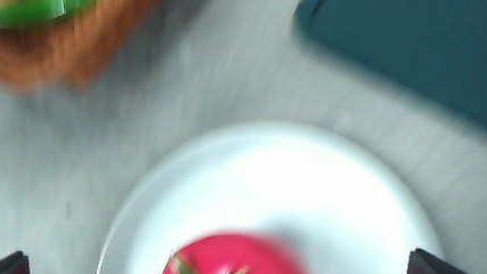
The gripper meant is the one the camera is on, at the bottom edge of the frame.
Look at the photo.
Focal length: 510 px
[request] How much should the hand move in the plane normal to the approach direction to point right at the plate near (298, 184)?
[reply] 4.5cm right, 5.6cm down
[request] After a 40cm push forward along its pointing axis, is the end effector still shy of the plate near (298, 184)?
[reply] no
